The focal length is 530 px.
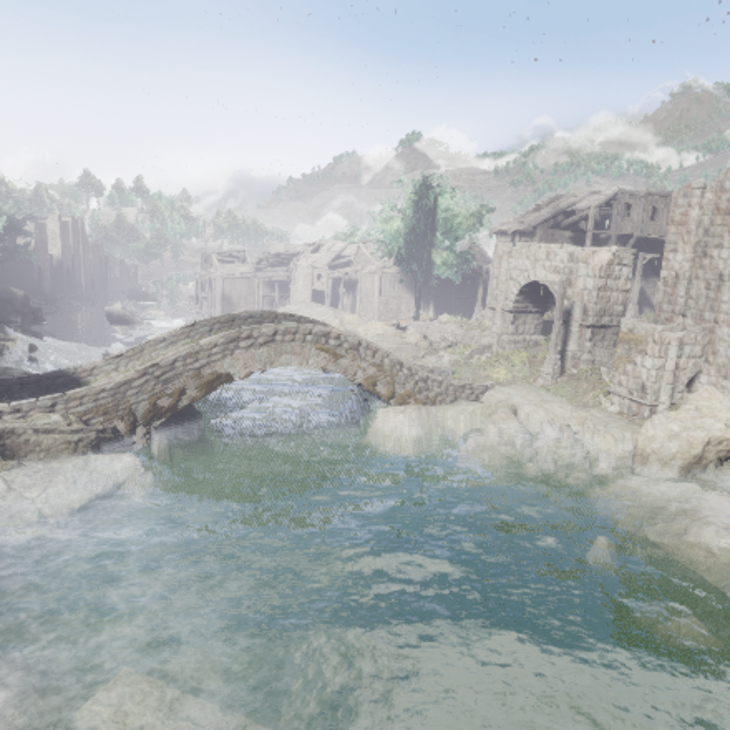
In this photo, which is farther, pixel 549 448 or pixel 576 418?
pixel 576 418

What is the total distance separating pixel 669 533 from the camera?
42.5ft

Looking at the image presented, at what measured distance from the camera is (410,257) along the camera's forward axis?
45416 millimetres

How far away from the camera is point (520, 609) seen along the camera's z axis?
454 inches

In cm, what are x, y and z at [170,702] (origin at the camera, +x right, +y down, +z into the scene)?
(-308, 543, 873)

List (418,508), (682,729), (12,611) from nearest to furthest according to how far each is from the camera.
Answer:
(682,729), (12,611), (418,508)

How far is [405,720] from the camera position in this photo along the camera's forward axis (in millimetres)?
8885

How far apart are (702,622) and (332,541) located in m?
8.96

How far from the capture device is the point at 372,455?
2063 cm

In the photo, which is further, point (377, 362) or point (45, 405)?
point (377, 362)

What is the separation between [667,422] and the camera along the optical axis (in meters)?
16.4

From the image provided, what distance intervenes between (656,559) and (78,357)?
37.7 metres

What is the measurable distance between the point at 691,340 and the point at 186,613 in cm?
1970

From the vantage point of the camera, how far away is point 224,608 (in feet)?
38.5

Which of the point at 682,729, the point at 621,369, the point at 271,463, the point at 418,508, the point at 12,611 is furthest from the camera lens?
the point at 621,369

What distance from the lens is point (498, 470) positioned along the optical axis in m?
18.5

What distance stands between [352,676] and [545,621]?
426cm

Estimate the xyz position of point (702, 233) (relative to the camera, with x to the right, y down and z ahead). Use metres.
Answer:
(13.62, -5.28, 20.33)

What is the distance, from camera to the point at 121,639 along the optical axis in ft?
35.0

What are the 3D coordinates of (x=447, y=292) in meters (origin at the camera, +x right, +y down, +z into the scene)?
(9.04, -7.69, 56.69)

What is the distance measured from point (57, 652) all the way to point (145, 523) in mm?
5241

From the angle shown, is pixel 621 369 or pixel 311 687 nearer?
pixel 311 687

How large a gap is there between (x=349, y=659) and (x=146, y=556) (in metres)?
6.07
